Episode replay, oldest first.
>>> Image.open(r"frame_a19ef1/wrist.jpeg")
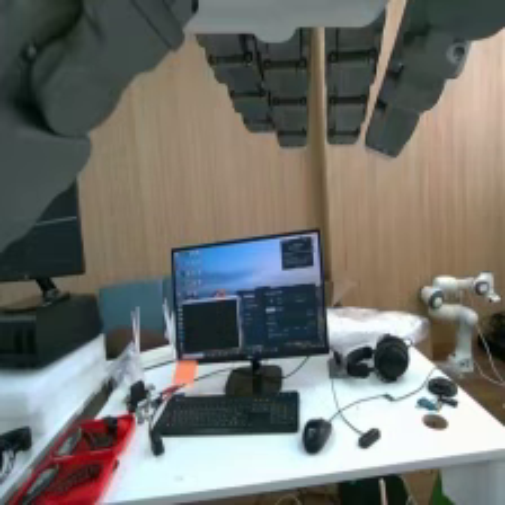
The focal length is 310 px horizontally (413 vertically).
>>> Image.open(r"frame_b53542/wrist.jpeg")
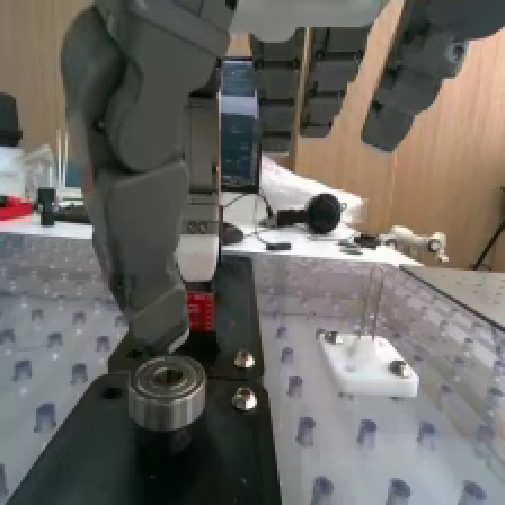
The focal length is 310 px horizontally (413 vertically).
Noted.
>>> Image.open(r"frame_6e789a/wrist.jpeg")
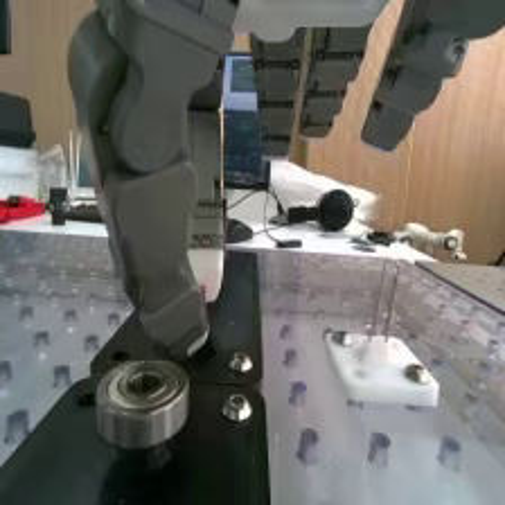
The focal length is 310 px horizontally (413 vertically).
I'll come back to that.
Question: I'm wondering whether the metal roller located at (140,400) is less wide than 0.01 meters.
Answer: no

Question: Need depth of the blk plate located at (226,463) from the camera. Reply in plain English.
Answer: 0.084 meters, roughly.

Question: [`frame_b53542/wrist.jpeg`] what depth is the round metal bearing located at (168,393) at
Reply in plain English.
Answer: The depth is 0.090 meters.

